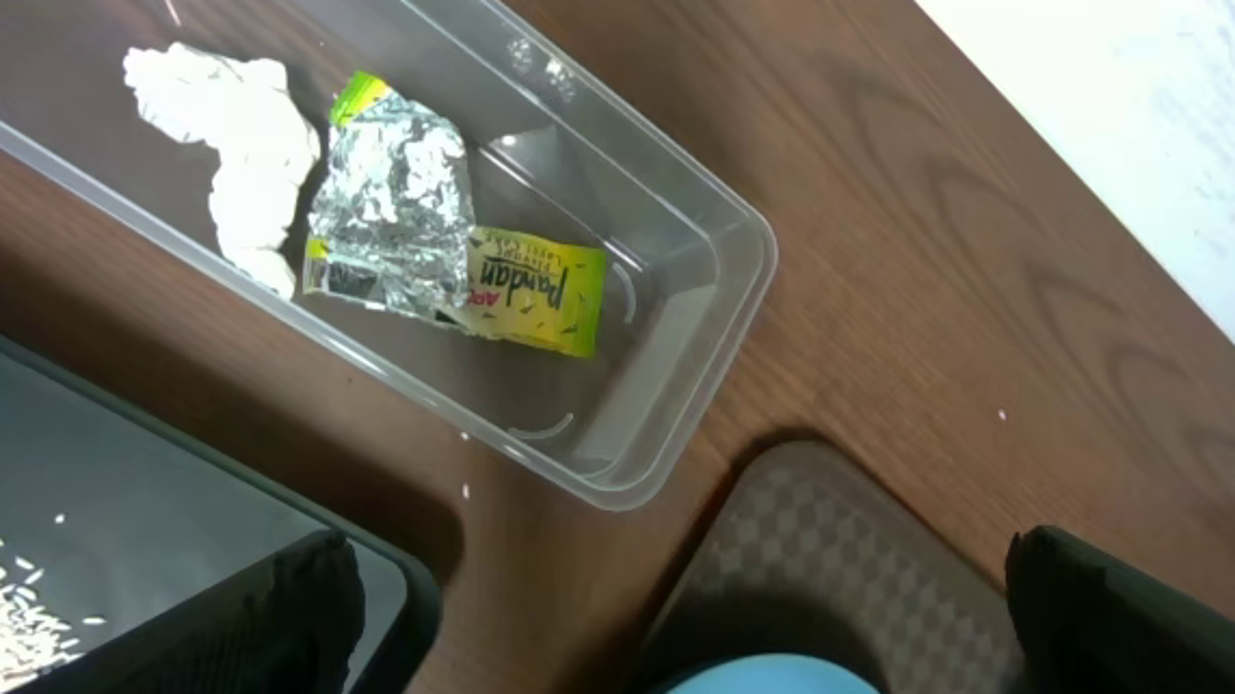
(1) I need the width of the silver wrapper at pixel <394, 202>. [millimetres] Answer in JSON.
Solution: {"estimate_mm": 62}
